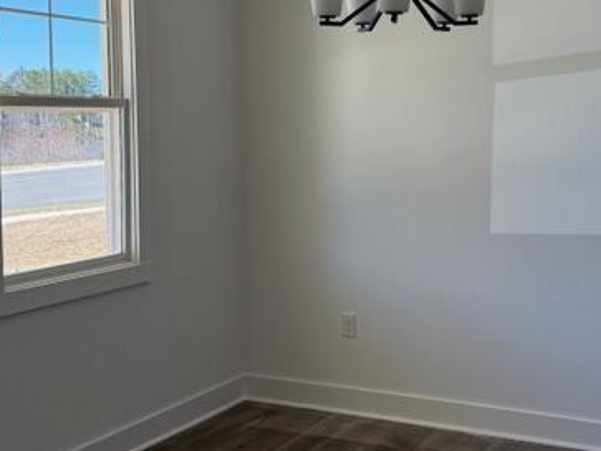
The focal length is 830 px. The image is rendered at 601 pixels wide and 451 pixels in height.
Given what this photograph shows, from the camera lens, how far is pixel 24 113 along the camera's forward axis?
11.0 feet

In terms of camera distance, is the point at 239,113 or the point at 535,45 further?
the point at 239,113

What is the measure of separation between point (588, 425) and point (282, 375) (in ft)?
5.27

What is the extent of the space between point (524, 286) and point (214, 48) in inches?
76.0

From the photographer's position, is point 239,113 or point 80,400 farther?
point 239,113

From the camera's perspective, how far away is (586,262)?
11.9 feet

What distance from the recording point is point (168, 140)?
13.1 ft

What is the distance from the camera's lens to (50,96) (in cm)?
343

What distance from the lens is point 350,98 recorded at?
4127 mm

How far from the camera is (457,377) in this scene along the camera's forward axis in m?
4.00

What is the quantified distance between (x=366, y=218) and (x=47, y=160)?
1.53 metres

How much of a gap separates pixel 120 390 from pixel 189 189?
0.98 m

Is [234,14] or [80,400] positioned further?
[234,14]

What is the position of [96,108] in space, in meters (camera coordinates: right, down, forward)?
(-0.86, -0.50, 3.64)

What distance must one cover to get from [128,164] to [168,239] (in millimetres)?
435

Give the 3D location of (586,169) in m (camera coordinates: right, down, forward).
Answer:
(1.26, -0.24, 3.56)

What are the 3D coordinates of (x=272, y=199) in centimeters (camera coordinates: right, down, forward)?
(-14, -14, 444)

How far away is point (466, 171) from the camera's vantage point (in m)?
3.86

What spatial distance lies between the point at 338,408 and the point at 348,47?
183cm

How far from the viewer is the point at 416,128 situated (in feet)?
13.0

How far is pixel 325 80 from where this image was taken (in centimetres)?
419
